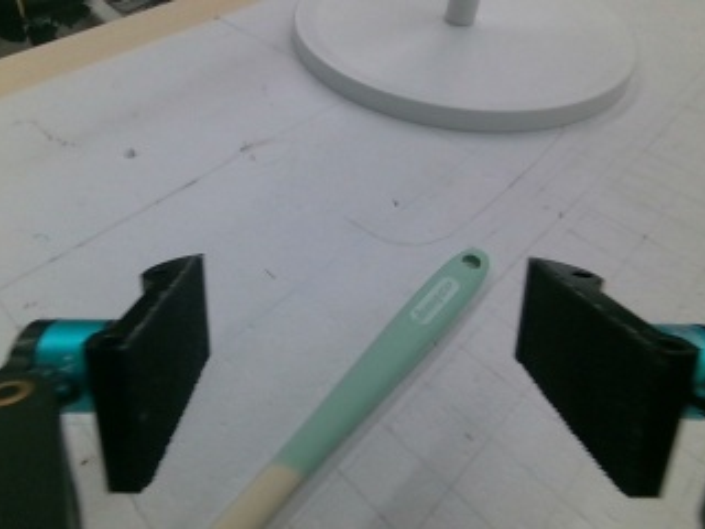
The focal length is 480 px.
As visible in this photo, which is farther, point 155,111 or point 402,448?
point 155,111

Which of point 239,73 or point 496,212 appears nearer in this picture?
point 496,212

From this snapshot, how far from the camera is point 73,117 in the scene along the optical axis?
238mm

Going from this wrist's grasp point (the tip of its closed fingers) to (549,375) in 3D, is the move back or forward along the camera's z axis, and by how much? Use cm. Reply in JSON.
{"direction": "back", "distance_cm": 1.8}

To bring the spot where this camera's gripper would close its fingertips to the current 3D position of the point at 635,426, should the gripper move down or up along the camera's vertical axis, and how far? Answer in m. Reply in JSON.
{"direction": "down", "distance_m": 0.017}

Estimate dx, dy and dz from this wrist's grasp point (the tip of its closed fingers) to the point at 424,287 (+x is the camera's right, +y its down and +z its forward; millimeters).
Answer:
(26, 1, 69)

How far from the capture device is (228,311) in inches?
6.68

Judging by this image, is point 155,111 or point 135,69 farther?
point 135,69

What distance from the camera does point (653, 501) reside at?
0.14 m

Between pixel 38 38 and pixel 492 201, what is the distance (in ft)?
3.52

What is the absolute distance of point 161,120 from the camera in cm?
24.1

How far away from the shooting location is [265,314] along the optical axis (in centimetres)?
17.0

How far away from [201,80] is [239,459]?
8.49 inches

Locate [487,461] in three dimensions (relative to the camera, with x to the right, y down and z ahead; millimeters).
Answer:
(40, 58, 143)

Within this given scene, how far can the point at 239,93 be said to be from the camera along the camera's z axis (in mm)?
262

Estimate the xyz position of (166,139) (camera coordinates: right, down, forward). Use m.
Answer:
(-0.093, -0.062, 0.231)

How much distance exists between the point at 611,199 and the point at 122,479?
22.5 centimetres

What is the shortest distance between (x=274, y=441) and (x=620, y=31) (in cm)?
32.5

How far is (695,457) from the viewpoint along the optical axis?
0.15 m

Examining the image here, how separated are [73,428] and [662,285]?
0.692 feet

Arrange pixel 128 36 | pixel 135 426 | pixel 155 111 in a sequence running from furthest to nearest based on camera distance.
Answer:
pixel 128 36 > pixel 155 111 > pixel 135 426

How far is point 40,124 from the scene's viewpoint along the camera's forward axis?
0.23 m

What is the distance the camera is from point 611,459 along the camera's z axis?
80mm

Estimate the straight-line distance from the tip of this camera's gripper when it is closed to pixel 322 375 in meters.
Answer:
0.05

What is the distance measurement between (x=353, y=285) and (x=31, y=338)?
0.12m

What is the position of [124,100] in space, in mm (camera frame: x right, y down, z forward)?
(-124, -89, 251)

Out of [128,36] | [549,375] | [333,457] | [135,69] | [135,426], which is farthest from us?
[128,36]
